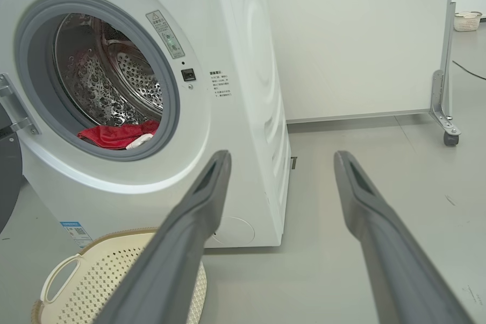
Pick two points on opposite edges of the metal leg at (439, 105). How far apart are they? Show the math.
Actual size ≈ 26.4 cm
Endpoints: (432, 78), (451, 145)
Size in the image = √((451 - 432)² + (145 - 78)²) = 70 px
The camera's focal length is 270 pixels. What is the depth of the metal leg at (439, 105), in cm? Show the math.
Distance from the camera = focal length × actual size / size in the image = 270 × 26.4 / 70 = 101.8 cm
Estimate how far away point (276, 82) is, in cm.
83.9
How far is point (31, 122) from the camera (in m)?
0.56
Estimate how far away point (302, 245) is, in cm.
68.2
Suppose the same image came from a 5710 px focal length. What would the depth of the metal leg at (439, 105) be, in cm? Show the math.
Distance from the camera = focal length × actual size / size in the image = 5710 × 26.4 / 70 = 2153.5 cm
